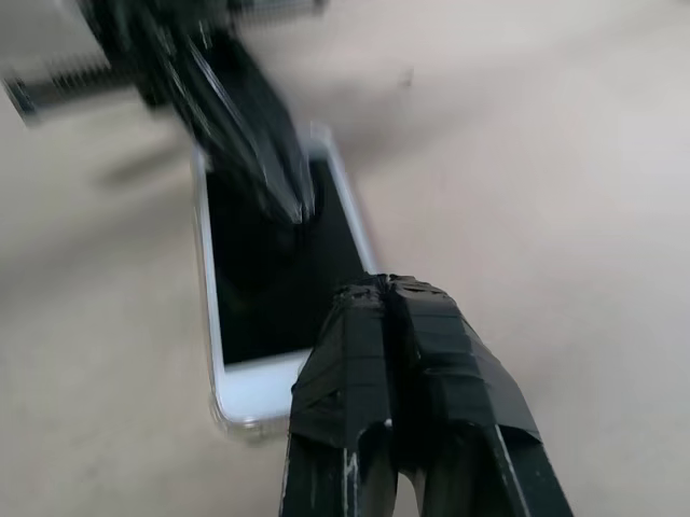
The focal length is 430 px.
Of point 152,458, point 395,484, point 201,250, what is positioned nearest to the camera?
point 395,484

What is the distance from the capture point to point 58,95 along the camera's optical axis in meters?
0.14

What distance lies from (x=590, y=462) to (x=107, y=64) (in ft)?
0.66

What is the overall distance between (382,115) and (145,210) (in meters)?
0.11

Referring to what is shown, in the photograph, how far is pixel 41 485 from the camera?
4.50 inches

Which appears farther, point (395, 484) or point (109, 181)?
point (109, 181)

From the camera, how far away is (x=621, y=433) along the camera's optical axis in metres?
0.13

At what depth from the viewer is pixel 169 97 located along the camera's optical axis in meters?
0.14

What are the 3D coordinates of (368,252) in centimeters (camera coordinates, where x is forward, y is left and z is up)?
(15.7, -1.1, 0.2)

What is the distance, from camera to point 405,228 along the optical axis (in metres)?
0.16

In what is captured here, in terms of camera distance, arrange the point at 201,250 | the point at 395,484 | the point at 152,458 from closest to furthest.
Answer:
the point at 395,484, the point at 152,458, the point at 201,250

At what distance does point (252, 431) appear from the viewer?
0.12 meters

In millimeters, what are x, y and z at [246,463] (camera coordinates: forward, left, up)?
(120, 26, -59)

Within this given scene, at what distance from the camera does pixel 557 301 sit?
153mm

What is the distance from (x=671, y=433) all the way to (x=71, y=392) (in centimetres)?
18.5

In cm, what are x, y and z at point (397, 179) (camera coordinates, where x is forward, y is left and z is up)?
(17.7, -2.4, 3.3)

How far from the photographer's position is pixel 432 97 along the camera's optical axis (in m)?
0.21

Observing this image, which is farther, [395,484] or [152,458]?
[152,458]

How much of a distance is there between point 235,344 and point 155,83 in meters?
0.09

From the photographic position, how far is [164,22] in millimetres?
133

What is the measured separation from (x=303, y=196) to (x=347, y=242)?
2.5 cm
